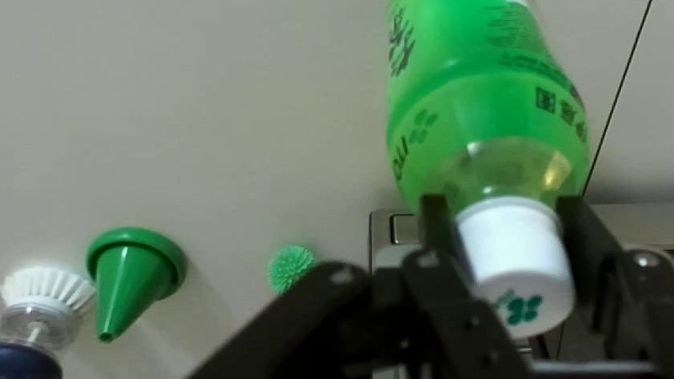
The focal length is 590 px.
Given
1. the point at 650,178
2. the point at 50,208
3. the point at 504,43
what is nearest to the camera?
the point at 504,43

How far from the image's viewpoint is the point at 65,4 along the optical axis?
33.4cm

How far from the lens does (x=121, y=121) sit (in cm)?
38.1

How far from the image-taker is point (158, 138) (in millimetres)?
387

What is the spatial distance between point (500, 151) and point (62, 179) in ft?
1.113

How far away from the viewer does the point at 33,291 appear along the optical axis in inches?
17.93

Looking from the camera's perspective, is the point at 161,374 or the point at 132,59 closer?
the point at 132,59

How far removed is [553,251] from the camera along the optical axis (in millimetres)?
142

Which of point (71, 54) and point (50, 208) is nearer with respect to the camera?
point (71, 54)

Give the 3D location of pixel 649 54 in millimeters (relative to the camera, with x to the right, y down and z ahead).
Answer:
(185, -80, 327)

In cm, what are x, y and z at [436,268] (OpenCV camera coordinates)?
(2.1, 1.7, 12.3)

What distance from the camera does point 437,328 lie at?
0.096 m

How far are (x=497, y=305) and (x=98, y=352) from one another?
0.475 metres

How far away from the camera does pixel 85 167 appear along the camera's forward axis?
40.6 centimetres

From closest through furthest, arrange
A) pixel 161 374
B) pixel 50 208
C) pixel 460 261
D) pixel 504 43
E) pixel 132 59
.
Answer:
pixel 460 261, pixel 504 43, pixel 132 59, pixel 50 208, pixel 161 374

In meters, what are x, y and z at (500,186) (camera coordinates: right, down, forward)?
(0.046, -0.001, 0.159)

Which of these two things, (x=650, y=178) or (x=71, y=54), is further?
(x=650, y=178)

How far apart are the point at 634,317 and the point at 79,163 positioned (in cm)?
37.6

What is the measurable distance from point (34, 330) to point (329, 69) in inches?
11.09

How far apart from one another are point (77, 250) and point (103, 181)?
73 millimetres

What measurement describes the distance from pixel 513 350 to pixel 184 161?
1.102ft

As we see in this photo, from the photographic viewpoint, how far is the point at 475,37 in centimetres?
18.6

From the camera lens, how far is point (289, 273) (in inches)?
16.79
